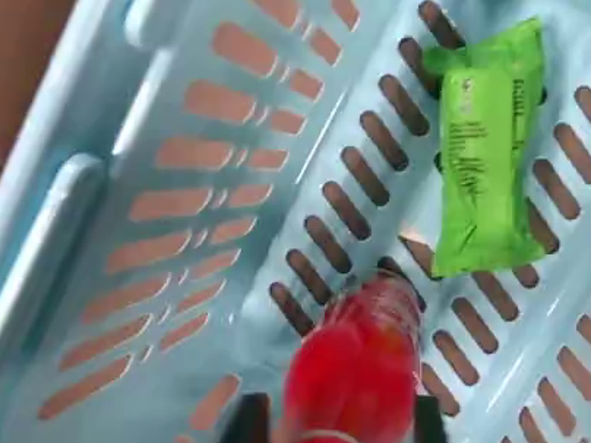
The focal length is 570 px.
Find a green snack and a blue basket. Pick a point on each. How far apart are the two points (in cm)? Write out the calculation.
Green snack: at (486, 168), depth ≈ 26.4 cm
Blue basket: at (59, 250), depth ≈ 15.1 cm
Gap in the image plane ≈ 14.1 cm
Depth gap = 26.4 - 15.1 = 11.3 cm
Distance = sqrt(gap in the image plane^2 + depth gap^2) = sqrt(14.1^2 + 11.3^2) = 18.1 cm
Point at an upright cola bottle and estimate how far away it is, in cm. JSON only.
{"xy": [343, 386], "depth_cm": 16.6}
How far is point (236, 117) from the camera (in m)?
0.21
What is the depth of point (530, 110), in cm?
26.8
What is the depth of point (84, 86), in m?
0.14
